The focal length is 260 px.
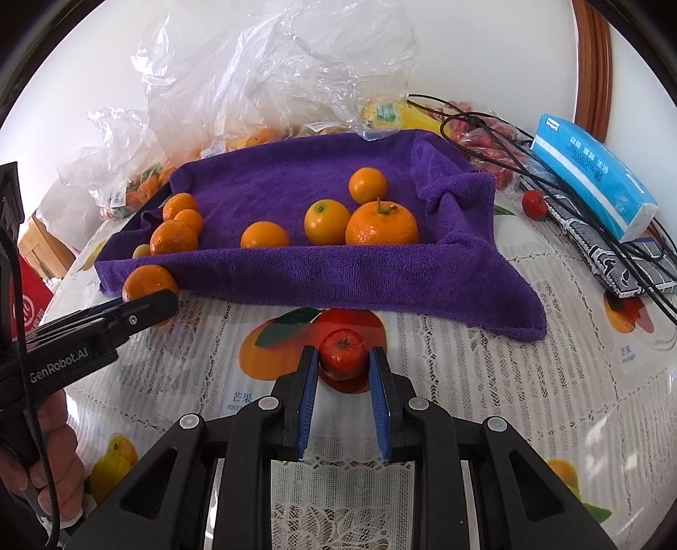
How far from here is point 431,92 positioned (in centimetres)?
31.9

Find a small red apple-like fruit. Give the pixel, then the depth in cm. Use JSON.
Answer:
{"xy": [344, 353], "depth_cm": 11.0}

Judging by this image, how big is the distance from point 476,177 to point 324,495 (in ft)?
0.661

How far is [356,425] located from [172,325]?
0.146m

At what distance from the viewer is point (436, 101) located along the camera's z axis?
30.5cm

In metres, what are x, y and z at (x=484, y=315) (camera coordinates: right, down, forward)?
(0.077, 0.015, 0.128)

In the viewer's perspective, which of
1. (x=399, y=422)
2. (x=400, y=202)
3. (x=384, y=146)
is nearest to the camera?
(x=399, y=422)

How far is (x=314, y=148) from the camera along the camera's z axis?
0.896ft

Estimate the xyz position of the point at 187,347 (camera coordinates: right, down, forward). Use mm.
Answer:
(-102, 39, 146)

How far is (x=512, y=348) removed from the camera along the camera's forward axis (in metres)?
0.119

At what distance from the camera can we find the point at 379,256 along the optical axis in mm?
127

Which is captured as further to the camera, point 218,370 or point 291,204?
point 291,204

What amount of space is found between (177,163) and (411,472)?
44.8 centimetres

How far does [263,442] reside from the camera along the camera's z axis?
2.40 inches

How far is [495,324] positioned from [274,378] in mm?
124

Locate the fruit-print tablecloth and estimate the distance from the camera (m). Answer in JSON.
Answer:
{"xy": [507, 380], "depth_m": 0.109}

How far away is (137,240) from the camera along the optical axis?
22.3 cm

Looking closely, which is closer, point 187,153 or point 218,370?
point 218,370

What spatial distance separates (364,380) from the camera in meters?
0.123
